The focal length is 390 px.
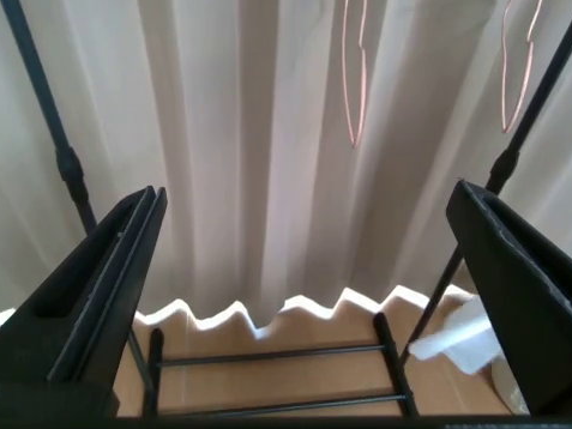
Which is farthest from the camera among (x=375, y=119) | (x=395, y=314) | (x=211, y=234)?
(x=395, y=314)

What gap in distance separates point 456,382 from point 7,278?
141.0 centimetres

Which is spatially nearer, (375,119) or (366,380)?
(375,119)

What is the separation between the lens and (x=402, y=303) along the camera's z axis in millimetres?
1453

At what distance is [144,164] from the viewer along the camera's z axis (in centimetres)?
90.7

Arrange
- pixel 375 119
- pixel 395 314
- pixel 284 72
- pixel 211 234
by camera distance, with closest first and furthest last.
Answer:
1. pixel 284 72
2. pixel 375 119
3. pixel 211 234
4. pixel 395 314

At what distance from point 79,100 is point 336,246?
746mm

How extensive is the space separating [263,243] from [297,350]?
1.488 feet

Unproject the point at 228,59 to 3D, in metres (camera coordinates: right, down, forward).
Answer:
(-0.113, -0.303, 0.759)

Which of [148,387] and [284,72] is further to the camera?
[148,387]

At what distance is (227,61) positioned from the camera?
30.02 inches

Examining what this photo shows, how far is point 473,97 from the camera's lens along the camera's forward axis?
2.903 feet

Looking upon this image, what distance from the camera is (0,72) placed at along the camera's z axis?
732 mm

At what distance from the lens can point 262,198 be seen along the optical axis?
93.0 cm

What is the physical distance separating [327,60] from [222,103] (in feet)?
0.793

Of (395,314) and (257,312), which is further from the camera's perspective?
(395,314)

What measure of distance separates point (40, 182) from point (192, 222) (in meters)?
0.368

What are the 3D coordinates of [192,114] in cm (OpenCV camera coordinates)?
(-19.7, -21.1, 81.7)

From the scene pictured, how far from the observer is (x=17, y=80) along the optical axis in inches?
29.61

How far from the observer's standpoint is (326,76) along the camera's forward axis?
2.801ft

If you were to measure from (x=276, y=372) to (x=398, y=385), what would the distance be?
37.8 centimetres

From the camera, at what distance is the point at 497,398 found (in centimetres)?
121.4

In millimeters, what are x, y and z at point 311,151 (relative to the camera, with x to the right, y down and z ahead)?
(61, -156, 969)
